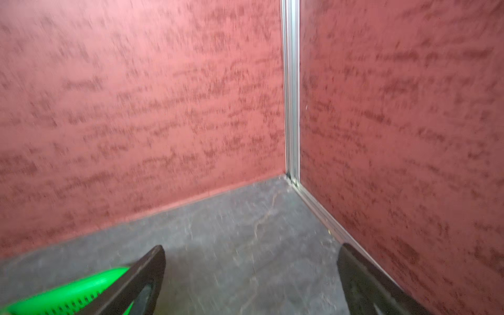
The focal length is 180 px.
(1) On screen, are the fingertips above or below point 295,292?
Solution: above
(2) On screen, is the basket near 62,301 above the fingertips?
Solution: no
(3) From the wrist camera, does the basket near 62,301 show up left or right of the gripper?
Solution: left
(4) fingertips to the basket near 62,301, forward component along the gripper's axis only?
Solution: 6.6 centimeters
